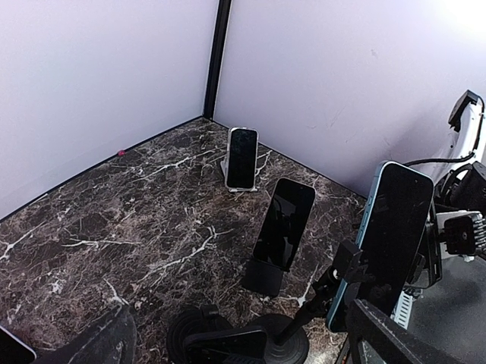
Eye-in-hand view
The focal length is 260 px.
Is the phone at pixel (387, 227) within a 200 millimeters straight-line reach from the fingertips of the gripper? Yep.
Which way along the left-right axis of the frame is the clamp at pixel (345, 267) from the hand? Right.
